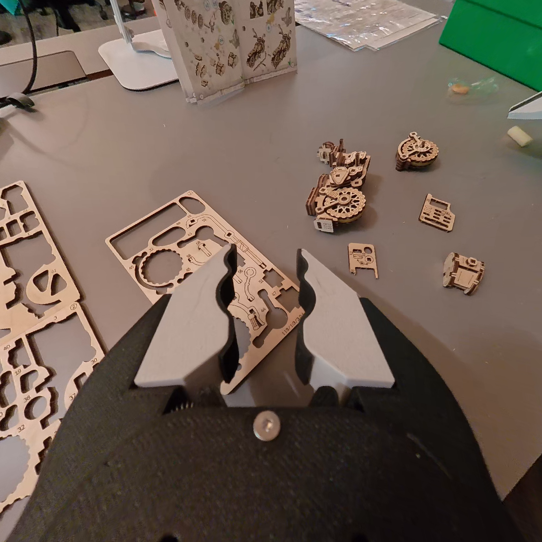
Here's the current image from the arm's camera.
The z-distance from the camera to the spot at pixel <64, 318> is 16.6 centimetres.
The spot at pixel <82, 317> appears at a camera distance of 16.6 centimetres.
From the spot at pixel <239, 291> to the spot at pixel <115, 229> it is 13.2 centimetres.
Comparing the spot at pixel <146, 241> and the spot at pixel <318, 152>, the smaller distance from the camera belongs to the spot at pixel <146, 241>.
